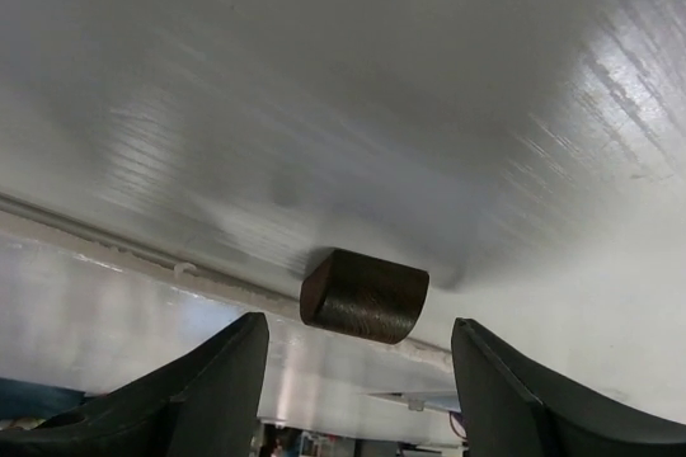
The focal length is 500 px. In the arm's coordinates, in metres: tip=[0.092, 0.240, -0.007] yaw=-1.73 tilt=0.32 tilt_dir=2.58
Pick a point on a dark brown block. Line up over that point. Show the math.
Dark brown block: pixel (357, 295)
Where the gripper would land: (355, 322)
Gap right in the picture ≈ 0.000 m
Gap up in the picture ≈ 0.013 m
Picture right, in the arm's axes = (cos(yaw), sin(yaw)) = (cos(-1.73), sin(-1.73)) = (-0.159, -0.987)
Picture up, in the arm's axes = (-sin(yaw), cos(yaw)) = (0.987, -0.159)
Move = gap right * picture right + gap up * picture up = 0.000 * (-0.159, -0.987) + 0.013 * (0.987, -0.159) = (0.013, -0.002) m
New position = tip + move = (0.092, 0.240) + (0.013, -0.002) = (0.105, 0.238) m
Distance to move = sqrt(0.013^2 + (-0.002)^2) = 0.013 m
Lined up before the move (within 0.02 m)? 0.013 < 0.02, so yes
